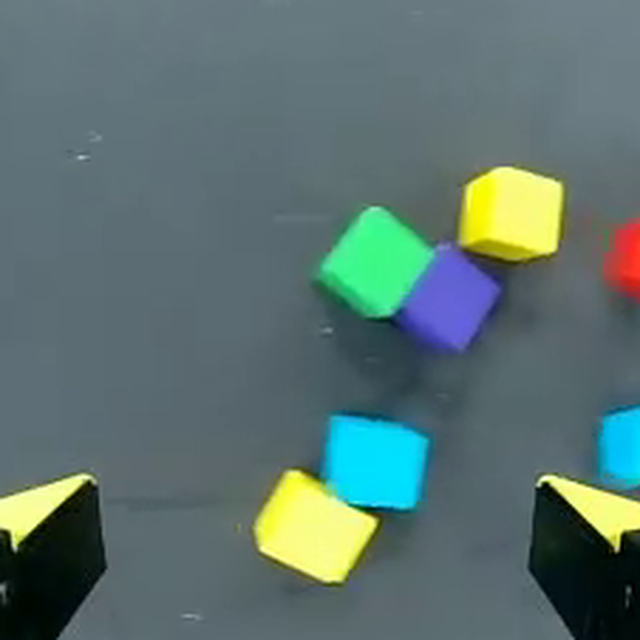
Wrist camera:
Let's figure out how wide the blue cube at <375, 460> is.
3.9 centimeters
